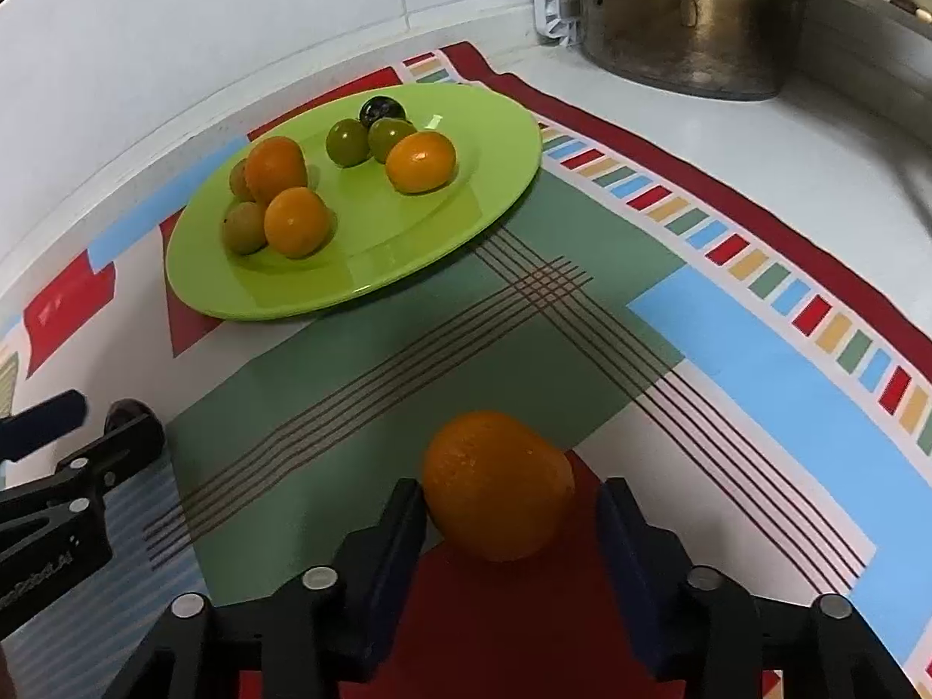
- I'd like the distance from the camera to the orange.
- 0.106 m
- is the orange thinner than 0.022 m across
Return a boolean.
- false
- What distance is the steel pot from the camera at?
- 0.254 m
